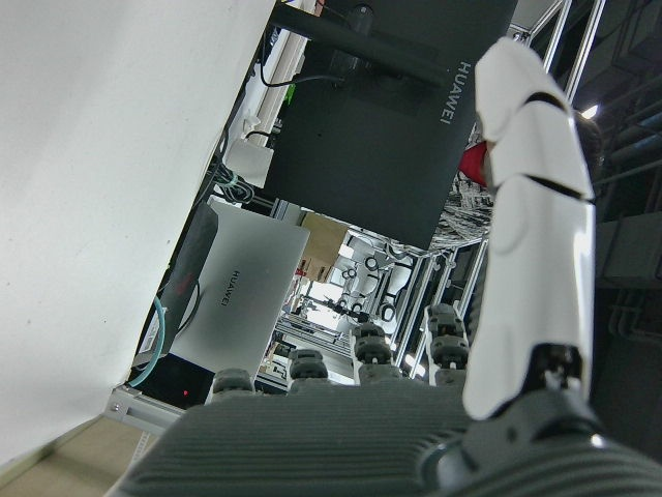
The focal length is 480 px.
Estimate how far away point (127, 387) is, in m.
0.58
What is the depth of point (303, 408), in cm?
10.3
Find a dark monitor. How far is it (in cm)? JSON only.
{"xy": [370, 144], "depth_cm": 82.7}
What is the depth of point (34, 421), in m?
0.40
